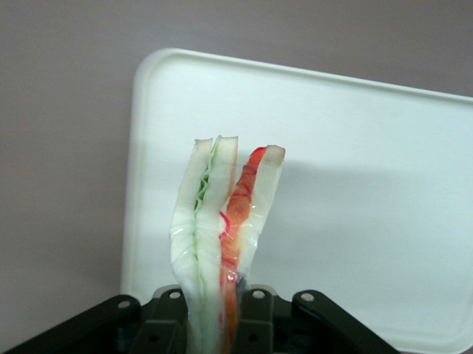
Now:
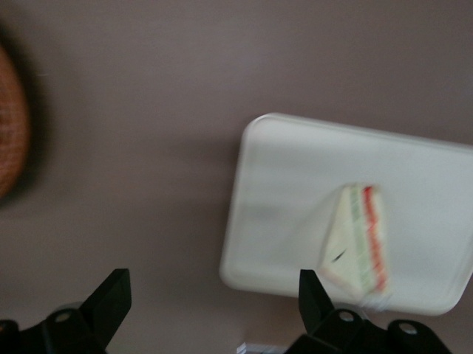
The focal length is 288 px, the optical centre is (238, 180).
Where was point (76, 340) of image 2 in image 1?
on the gripper
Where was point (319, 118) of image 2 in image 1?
[252, 57]
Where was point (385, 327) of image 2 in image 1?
on the gripper
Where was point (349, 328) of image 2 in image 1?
on the gripper
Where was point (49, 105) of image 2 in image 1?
out of view
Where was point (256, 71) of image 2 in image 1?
out of view
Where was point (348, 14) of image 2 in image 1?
out of view
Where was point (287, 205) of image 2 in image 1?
hidden
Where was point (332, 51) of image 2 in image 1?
out of view
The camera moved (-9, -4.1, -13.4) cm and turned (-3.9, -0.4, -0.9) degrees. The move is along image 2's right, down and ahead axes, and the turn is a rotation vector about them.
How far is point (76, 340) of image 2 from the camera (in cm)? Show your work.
Match in image 1: it moves with the camera, so can't triangulate
Estimated depth ≈ 8.8 cm
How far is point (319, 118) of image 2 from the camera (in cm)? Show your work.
Match in image 1: (252, 57)
Lens distortion: small
With the camera's turn undone = (252, 57) rotated by (3.9, 0.4, 0.9) degrees = (257, 33)
Parallax in y = 33 - 118 = -85 px
Pixels from centre = 33 - 180 = -147 px
Depth = (focal length * move down - pixels from centre * move ahead) / parallax = (288 * (-4.1) - (-147) * (-13.4)) / (-85) = (-1180.8 - 1969.8) / (-85) = -3150.6 / (-85) = 37.1 cm
